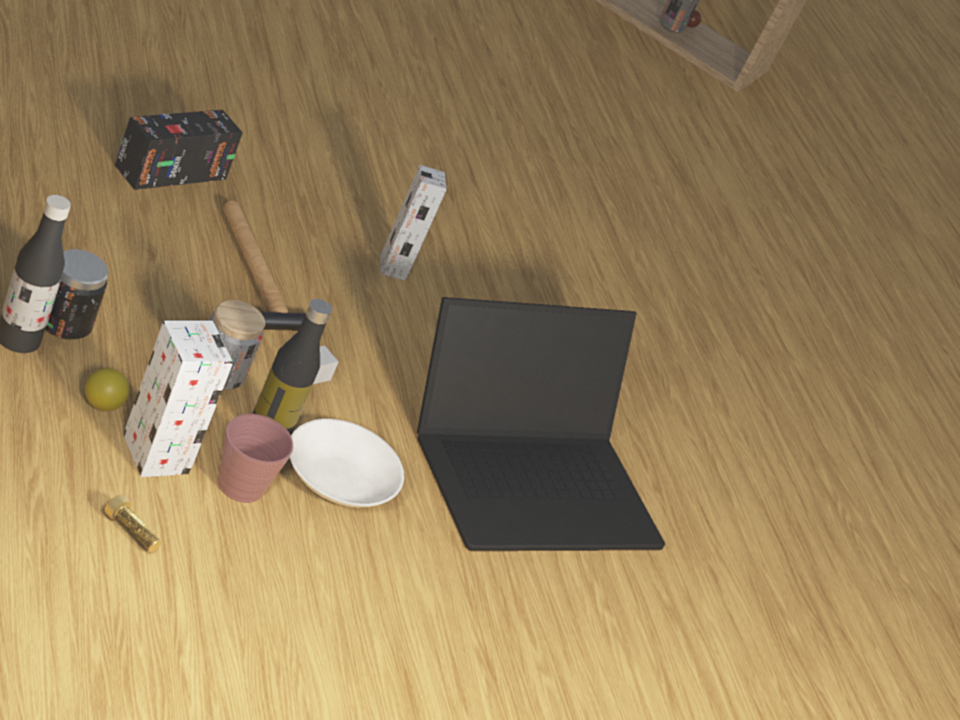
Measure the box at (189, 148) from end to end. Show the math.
Real size ≈ 18.8 cm
Edge pixels: (118, 154), (238, 144)
Apparent size = √((238 − 118)² + (154 − 144)²) = 120 px
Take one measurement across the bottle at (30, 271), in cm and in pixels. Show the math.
Real size ≈ 5.8 cm
Edge pixels: (15, 267), (59, 280)
Apparent size = √((59 − 15)² + (280 − 267)²) = 46 px
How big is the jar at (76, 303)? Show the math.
Real size ≈ 12.0 cm
Edge pixels: (68, 339), (89, 252)
Apparent size = √((89 − 68)² + (339 − 252)²) = 89 px
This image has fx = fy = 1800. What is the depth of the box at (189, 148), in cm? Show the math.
Distance = focal length × real size / apparent size = 1800 × 18.8 / 120 = 282.0 cm
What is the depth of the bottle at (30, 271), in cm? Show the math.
Distance = focal length × real size / apparent size = 1800 × 5.8 / 46 = 227.0 cm
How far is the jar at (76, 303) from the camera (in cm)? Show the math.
Distance = focal length × real size / apparent size = 1800 × 12.0 / 89 = 242.7 cm
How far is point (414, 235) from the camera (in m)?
2.789
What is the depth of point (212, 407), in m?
2.254
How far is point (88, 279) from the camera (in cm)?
238.1
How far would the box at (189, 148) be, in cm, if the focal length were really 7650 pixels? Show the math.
Distance = focal length × real size / apparent size = 7650 × 18.8 / 120 = 1198.5 cm
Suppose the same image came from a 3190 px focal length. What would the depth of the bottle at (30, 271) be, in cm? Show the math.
Distance = focal length × real size / apparent size = 3190 × 5.8 / 46 = 402.2 cm
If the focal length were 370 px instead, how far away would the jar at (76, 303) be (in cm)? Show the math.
Distance = focal length × real size / apparent size = 370 × 12.0 / 89 = 49.9 cm
